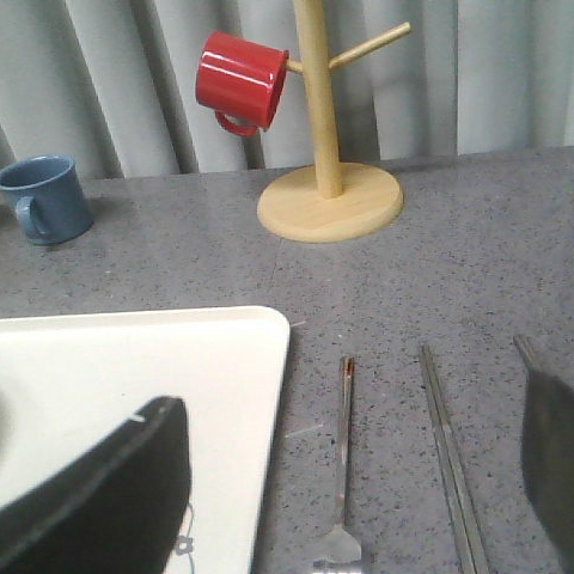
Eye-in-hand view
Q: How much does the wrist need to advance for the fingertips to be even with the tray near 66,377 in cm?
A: Roughly 27.3 centimetres.
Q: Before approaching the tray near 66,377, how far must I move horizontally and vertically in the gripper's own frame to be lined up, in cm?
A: Left 20.7 centimetres and down 14.8 centimetres.
